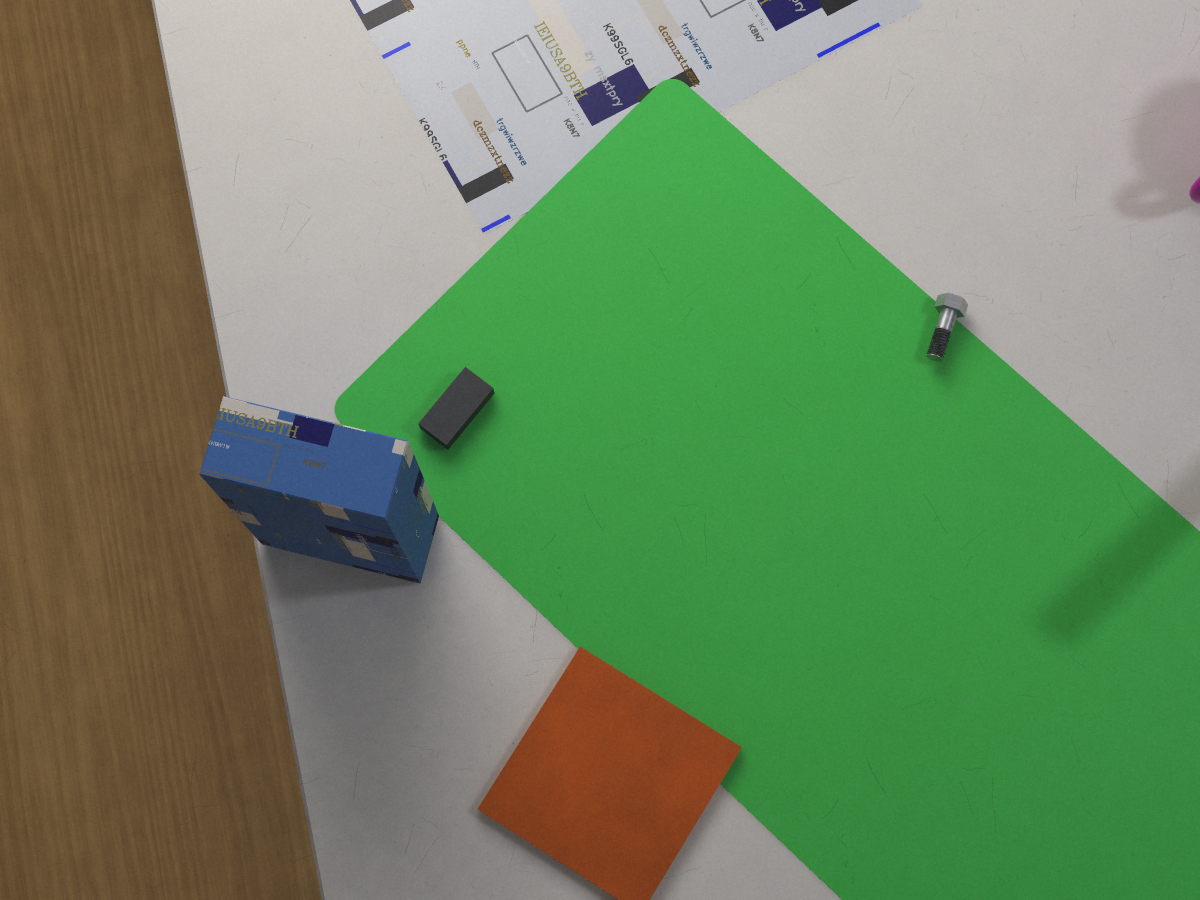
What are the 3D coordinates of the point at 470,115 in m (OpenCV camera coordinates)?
(-0.076, -0.197, 1.137)

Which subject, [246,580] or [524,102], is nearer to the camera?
[524,102]

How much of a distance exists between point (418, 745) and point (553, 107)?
380 mm

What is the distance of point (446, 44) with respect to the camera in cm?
114.8

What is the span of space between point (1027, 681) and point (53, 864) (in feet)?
3.505

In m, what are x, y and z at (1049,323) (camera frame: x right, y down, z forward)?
(0.257, -0.072, 1.104)

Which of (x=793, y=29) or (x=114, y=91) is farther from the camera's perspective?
(x=114, y=91)

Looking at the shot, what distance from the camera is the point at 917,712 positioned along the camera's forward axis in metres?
1.050

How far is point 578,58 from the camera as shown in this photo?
3.757ft

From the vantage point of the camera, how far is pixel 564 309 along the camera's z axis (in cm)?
110.7

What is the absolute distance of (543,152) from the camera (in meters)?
1.131

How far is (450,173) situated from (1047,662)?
43.9cm

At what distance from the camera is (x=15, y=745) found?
5.938 feet

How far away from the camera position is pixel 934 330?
109.5 centimetres

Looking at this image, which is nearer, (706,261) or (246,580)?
(706,261)

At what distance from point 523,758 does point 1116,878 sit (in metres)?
0.322

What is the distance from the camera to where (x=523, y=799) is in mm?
1035
